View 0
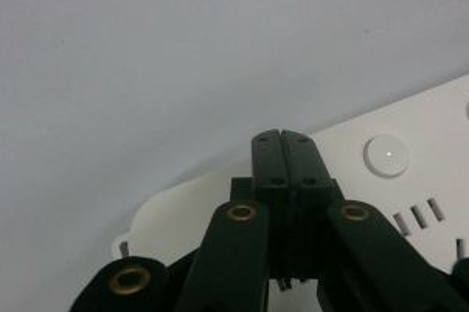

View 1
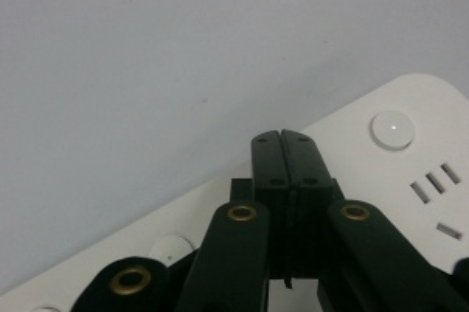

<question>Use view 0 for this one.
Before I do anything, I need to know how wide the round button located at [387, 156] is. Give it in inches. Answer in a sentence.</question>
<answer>The round button located at [387, 156] is roughly 0.6 inches across.</answer>
